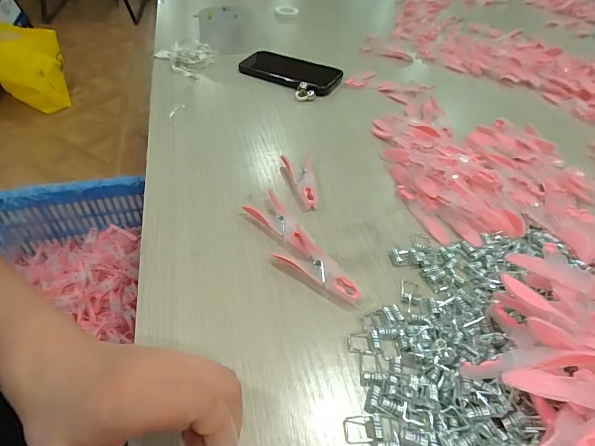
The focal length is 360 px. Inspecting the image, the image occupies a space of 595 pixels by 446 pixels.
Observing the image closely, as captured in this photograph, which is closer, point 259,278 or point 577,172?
point 259,278

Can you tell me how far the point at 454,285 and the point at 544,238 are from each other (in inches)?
4.10

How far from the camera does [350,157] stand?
17.02 inches

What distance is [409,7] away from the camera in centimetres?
78.0

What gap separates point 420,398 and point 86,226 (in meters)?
0.876

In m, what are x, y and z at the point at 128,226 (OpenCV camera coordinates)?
(-0.430, 0.010, 0.894)

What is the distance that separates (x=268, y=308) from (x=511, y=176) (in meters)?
0.305

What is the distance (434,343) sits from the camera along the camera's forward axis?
260mm

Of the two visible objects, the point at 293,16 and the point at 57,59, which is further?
the point at 57,59

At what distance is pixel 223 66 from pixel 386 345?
1.479ft

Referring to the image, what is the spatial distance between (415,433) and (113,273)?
711mm

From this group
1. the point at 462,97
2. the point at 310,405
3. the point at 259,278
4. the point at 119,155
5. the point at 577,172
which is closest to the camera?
the point at 310,405

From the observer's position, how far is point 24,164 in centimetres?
139.0

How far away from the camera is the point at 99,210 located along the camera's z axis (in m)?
0.846

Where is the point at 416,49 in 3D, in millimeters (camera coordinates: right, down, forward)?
(207, -303, 644)

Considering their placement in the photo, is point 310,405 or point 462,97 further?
point 462,97

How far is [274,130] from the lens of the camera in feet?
1.440

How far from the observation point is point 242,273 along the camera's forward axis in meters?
0.301

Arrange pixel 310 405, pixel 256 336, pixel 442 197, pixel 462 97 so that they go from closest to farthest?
pixel 310 405 → pixel 256 336 → pixel 442 197 → pixel 462 97

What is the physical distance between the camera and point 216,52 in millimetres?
547

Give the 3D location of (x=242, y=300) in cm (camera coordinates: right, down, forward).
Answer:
(-4.4, 6.2, 28.6)

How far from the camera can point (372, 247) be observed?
331mm

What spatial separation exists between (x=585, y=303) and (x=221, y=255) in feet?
0.888
